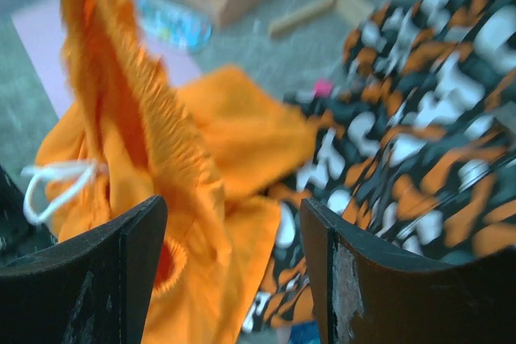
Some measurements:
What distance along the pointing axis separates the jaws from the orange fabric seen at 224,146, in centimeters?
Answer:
That'd be 17.1 centimeters.
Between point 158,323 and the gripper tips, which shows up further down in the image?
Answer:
In the image, point 158,323 appears further down.
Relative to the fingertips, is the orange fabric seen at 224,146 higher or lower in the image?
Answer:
In the image, the orange fabric seen at 224,146 appears higher than the fingertips.
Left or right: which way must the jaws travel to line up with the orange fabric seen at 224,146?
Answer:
Hmm, left.
